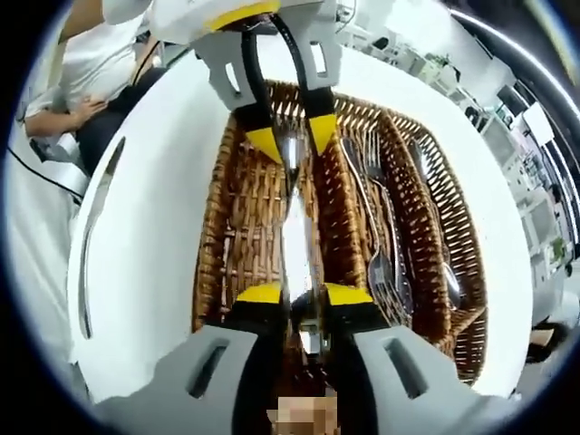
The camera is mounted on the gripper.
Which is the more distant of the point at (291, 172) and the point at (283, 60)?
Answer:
The point at (283, 60).
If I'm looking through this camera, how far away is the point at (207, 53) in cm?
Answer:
7.8 cm.
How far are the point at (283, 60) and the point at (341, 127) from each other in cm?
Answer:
25.4 cm.
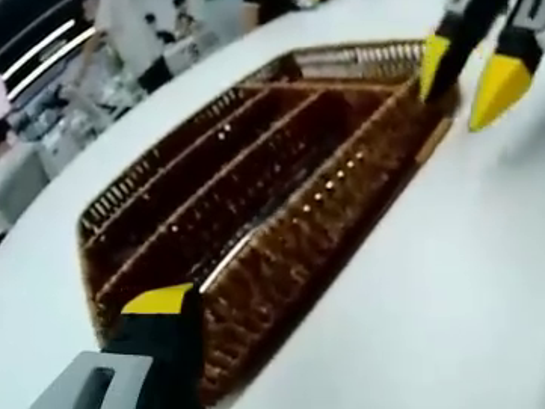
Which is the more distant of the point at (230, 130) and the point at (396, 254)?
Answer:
The point at (230, 130).
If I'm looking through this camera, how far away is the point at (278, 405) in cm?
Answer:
14.3 cm.
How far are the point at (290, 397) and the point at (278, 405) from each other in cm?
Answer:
0.8 cm.
